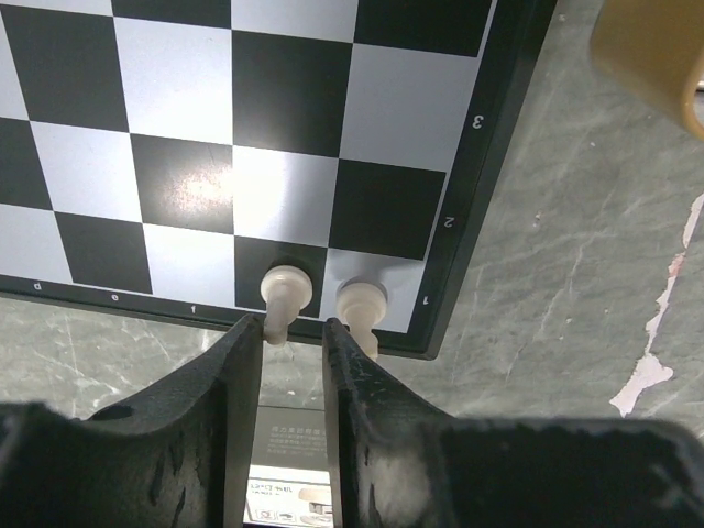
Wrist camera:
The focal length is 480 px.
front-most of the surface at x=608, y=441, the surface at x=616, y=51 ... the surface at x=608, y=441
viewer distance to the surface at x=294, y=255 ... 6.3 in
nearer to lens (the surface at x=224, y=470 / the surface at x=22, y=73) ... the surface at x=224, y=470
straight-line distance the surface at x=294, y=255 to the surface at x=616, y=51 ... 4.1 in
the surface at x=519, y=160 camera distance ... 6.1 in
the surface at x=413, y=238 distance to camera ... 6.0 in
